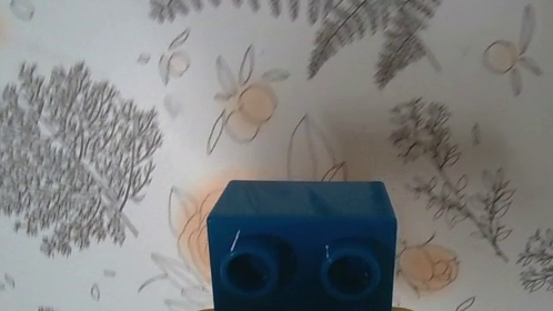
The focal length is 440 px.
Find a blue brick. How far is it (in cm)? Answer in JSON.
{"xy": [302, 259], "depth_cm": 7.5}
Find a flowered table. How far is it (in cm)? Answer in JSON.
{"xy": [104, 126], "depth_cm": 12.8}
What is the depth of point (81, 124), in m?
0.128
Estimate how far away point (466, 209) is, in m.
0.129
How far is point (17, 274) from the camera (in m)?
0.146
